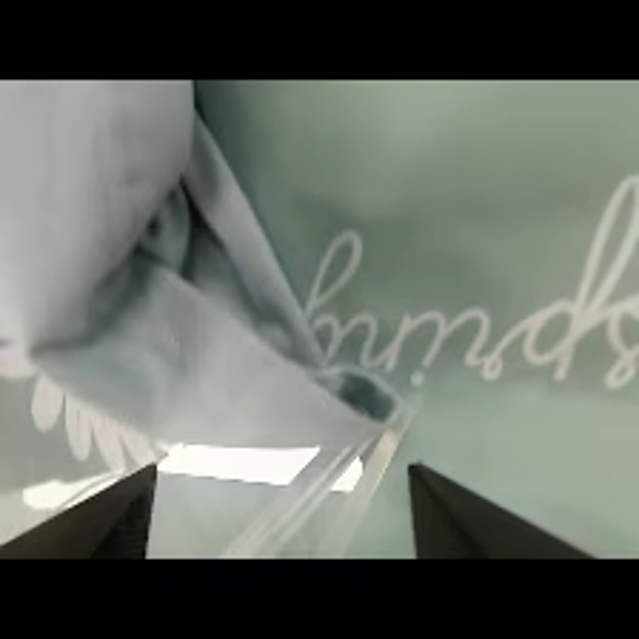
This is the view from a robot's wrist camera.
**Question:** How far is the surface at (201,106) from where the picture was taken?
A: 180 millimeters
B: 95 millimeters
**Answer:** A

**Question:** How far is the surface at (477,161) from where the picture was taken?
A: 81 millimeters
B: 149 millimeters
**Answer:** B

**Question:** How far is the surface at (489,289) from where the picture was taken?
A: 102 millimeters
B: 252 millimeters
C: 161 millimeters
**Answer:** C

